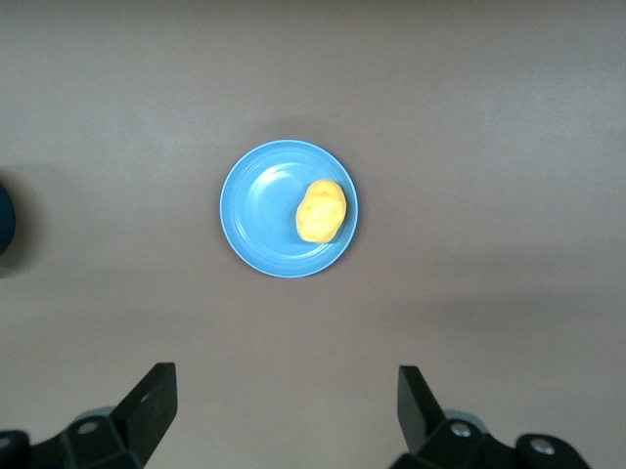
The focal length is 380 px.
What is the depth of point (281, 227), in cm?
56.7
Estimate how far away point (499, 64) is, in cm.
52.6
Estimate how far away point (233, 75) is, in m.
0.544
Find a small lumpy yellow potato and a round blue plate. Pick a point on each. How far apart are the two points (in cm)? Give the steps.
Small lumpy yellow potato: at (320, 214), depth ≈ 51.7 cm
Round blue plate: at (264, 190), depth ≈ 56.2 cm
Gap in the image plane ≈ 9.1 cm
Depth gap = 56.2 - 51.7 = 4.5 cm
Distance = sqrt(gap in the image plane^2 + depth gap^2) = sqrt(9.1^2 + 4.5^2) = 10.2 cm
